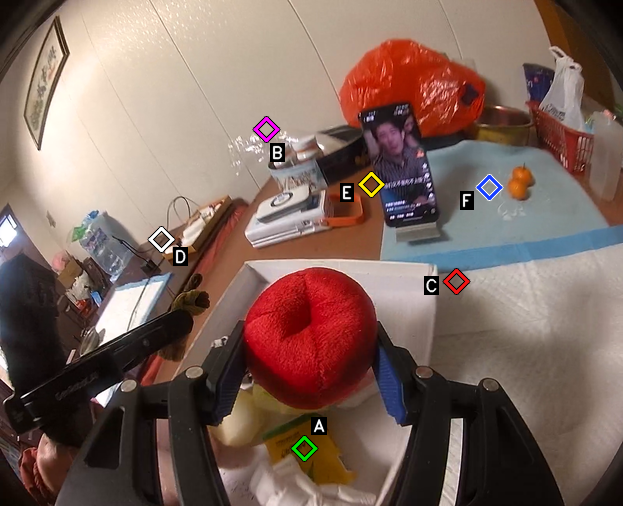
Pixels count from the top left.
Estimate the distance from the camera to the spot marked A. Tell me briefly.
Estimated at 5.7 inches.
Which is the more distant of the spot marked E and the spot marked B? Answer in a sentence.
The spot marked B is further.
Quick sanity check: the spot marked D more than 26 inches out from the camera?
yes
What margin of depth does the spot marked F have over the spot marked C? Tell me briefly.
Estimated 2.7 inches.
